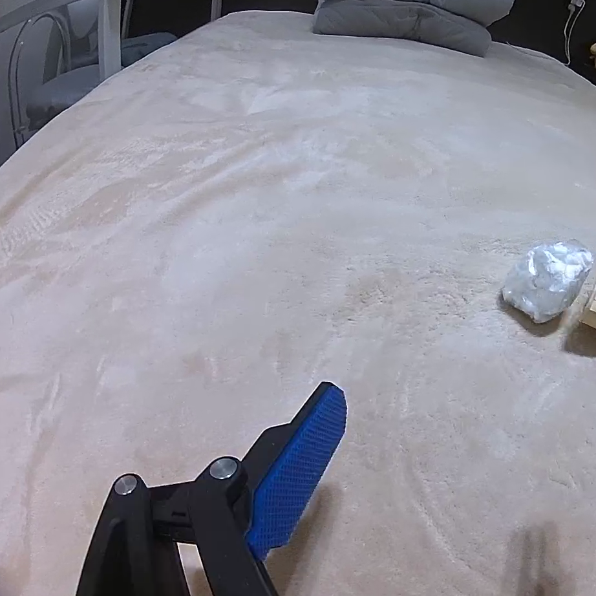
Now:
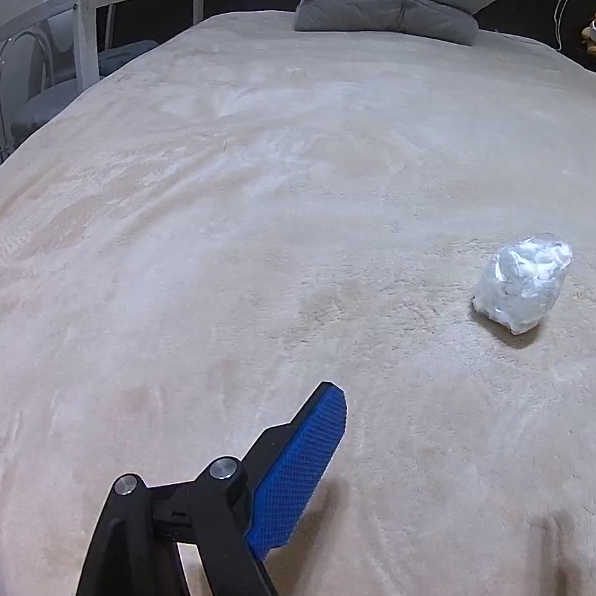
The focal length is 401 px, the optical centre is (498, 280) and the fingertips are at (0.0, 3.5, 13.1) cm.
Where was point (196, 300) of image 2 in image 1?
[248, 279]
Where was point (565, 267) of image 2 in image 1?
[587, 270]
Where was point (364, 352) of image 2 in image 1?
[405, 331]
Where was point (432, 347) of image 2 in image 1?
[463, 330]
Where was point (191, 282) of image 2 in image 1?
[242, 262]
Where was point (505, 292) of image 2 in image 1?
[535, 284]
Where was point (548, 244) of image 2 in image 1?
[575, 249]
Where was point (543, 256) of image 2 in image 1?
[571, 258]
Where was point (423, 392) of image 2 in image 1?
[457, 367]
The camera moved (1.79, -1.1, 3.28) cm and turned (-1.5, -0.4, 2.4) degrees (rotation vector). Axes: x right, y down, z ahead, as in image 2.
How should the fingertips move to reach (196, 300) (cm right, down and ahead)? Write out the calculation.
Match in image 1: (248, 279)
Lens distortion: too large to triangulate
Depth: about 17.6 cm
Right of the camera: about -16.7 cm
Down from the camera: about 1.1 cm
Offset = (right, down, depth) - fingertips = (-16.7, 1.1, 17.6) - (0.0, 3.5, 13.1) = (-16.7, -2.4, 4.5) cm
Would closing now pinch that exact spot? no
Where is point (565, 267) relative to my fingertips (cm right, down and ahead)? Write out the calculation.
Match in image 1: (587, 270)
Lens distortion: too large to triangulate
Depth: about 22.5 cm
Right of the camera = (x - centre x) * depth / focal length = (565 - 498) * 22.5 / 401 = 3.8 cm
Down from the camera = (y - centre y) * depth / focal length = (267 - 280) * 22.5 / 401 = -0.7 cm
Offset = (right, down, depth) - fingertips = (3.8, -0.7, 22.5) - (0.0, 3.5, 13.1) = (3.8, -4.2, 9.4) cm
Would closing now pinch that exact spot? no
